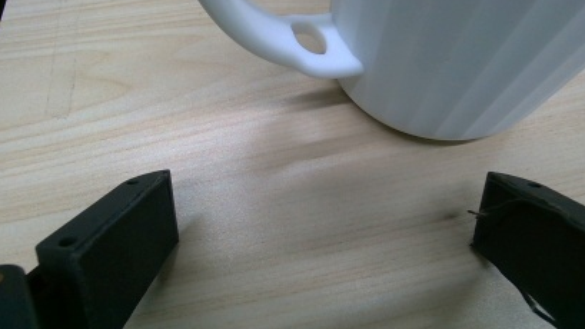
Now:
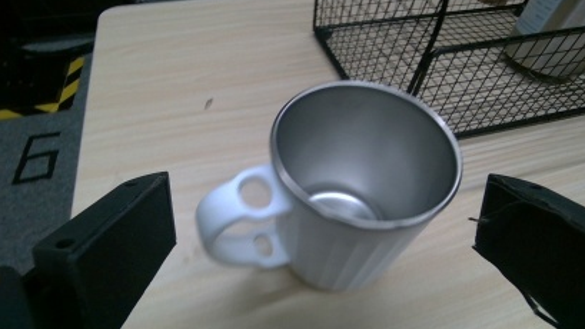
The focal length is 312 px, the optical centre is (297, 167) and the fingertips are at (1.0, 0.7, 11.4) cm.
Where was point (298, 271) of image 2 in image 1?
[369, 107]
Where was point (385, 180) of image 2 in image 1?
out of view
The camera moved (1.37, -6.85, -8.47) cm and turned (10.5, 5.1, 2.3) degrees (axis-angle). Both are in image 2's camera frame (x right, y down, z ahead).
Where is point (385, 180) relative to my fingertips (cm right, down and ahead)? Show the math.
Same point in image 1: out of view, so can't triangulate
Depth ≈ 19.8 cm
Right of the camera = (x - centre x) · depth / focal length = (385 - 297) · 19.8 / 312 = 5.6 cm
Down from the camera = (y - centre y) · depth / focal length = (180 - 167) · 19.8 / 312 = 0.8 cm
Offset = (right, down, depth) - fingertips = (5.6, 0.8, 19.8) - (1.0, 0.7, 11.4) = (4.6, 0.1, 8.4) cm
Is that point where the fingertips would close? no
